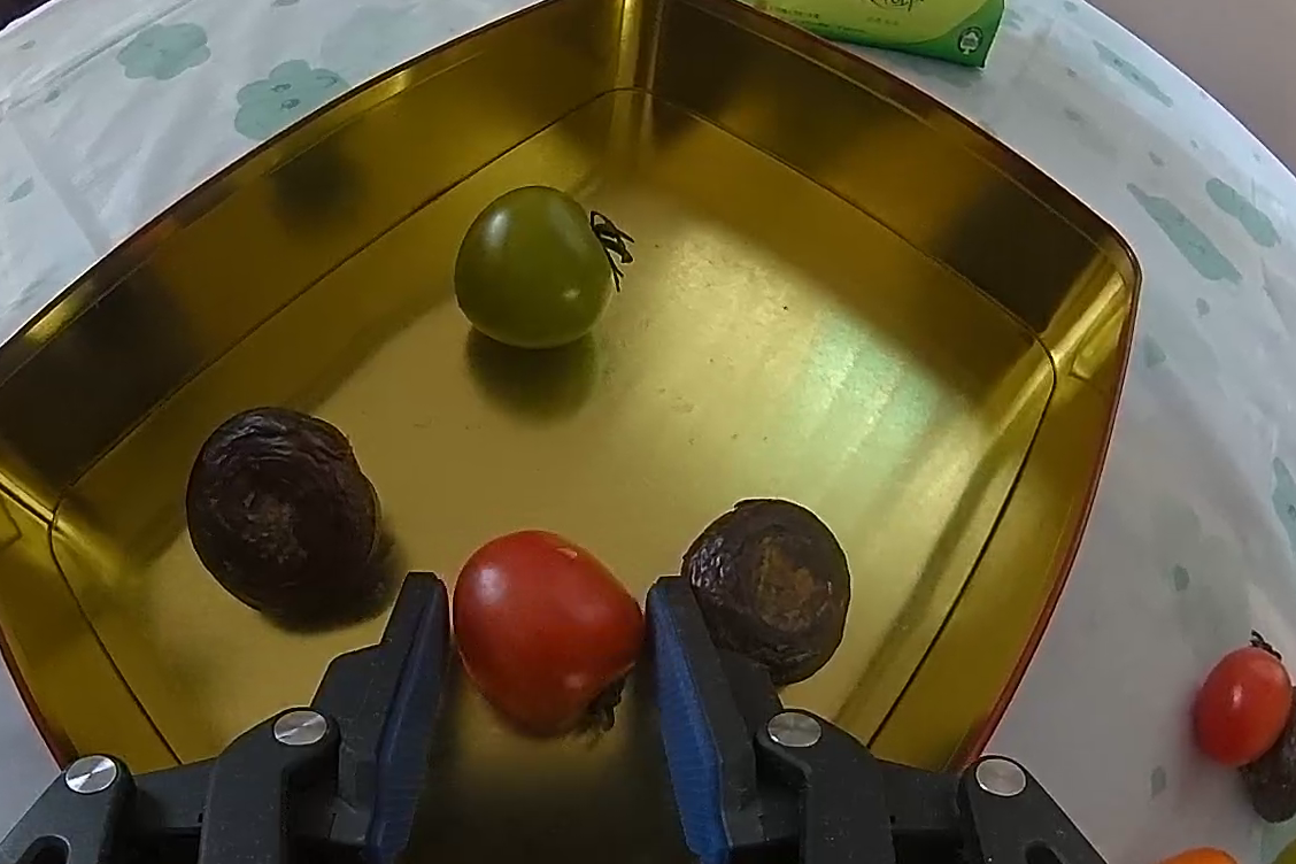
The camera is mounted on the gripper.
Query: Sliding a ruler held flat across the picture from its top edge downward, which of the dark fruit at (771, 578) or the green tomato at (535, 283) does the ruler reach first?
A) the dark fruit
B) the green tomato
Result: B
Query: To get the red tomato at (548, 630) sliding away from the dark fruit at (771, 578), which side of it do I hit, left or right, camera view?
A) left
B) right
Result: B
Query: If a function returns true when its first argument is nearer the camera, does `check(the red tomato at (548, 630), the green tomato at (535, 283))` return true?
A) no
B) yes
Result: B
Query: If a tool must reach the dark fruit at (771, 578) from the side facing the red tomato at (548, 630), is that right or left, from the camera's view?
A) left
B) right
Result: A
